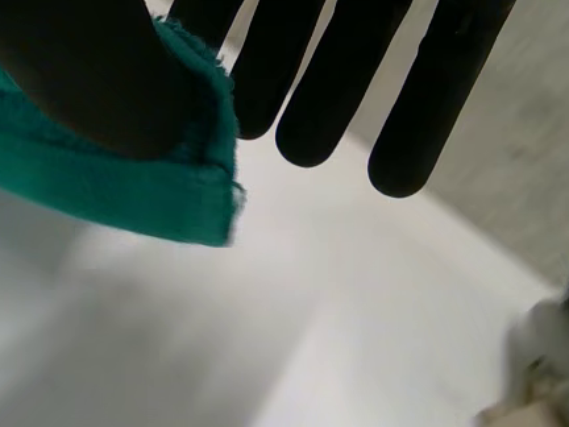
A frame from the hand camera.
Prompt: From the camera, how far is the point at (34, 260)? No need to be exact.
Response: 22 centimeters

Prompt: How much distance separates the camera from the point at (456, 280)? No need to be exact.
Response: 49 centimeters

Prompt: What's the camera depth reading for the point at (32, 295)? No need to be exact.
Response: 20 centimeters

